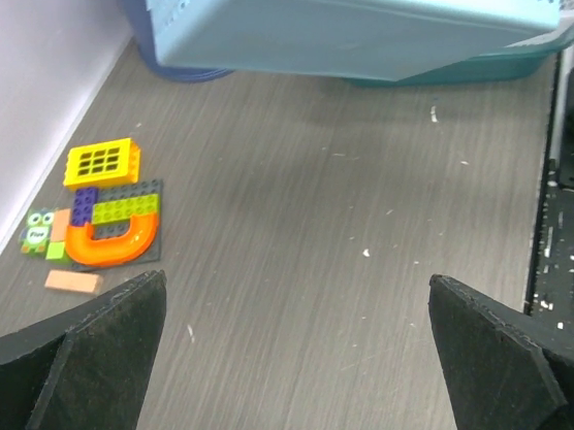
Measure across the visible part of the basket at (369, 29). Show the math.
True span ≈ 30.3 cm
Edges: (154, 29), (554, 29)
Apparent span = 554 - 154 = 400 px
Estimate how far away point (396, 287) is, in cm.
54.2
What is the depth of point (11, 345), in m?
0.084
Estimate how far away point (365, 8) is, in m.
0.275
